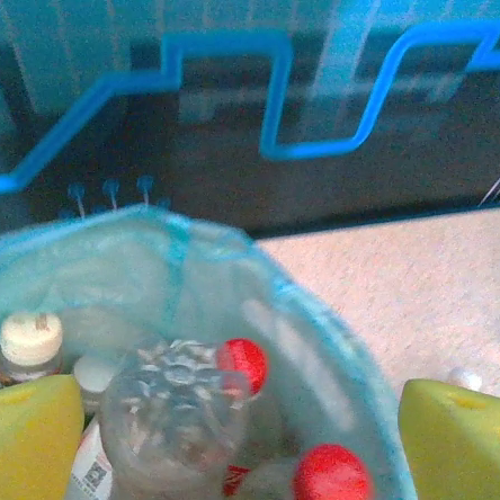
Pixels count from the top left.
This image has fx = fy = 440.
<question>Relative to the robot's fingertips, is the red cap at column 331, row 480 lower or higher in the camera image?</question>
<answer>lower</answer>
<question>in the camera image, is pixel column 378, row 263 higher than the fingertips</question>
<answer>yes</answer>
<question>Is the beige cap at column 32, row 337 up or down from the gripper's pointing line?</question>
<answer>down</answer>
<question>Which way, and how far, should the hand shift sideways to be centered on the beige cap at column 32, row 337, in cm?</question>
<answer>left by 11.4 cm</answer>
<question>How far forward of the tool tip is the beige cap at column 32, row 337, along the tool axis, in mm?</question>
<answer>121 mm</answer>
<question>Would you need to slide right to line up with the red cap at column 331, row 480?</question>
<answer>yes</answer>
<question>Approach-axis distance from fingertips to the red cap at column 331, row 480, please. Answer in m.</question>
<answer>0.046 m</answer>
